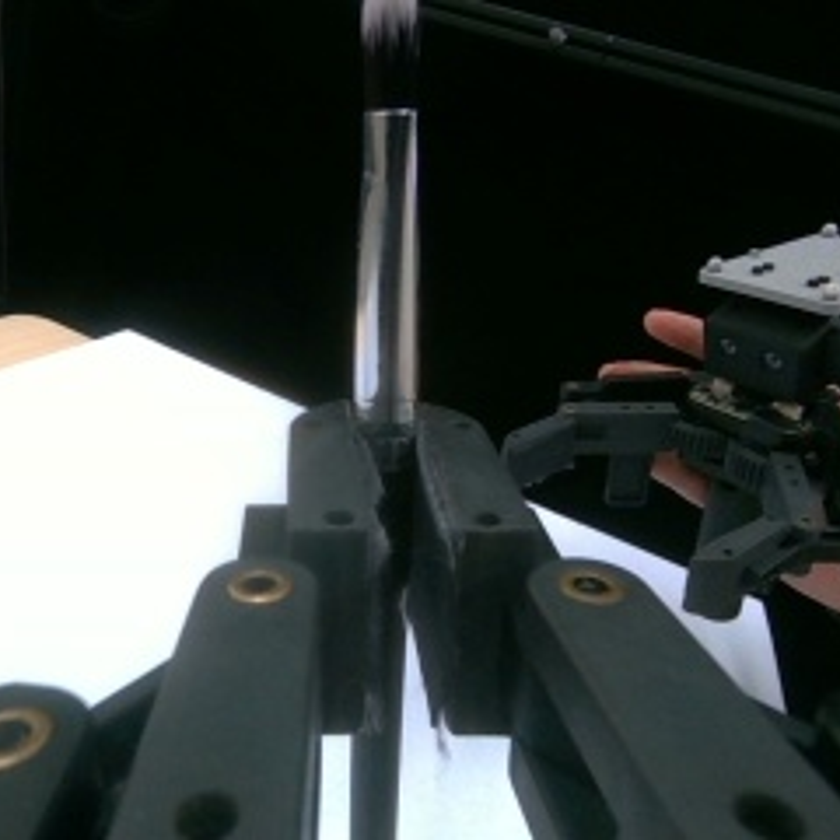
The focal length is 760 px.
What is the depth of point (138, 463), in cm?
44.2
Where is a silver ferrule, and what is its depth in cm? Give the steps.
Position in the image: (397, 278)
Opposite edges: (383, 421), (392, 109)
Size in the image = √((392 - 383)² + (421 - 109)²) = 312 px
Physical size ≈ 3.7 cm
Depth = focal length · physical size / size in the image = 760 · 3.7 / 312 = 9.0 cm
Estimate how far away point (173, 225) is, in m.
1.354
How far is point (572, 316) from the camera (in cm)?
108.0
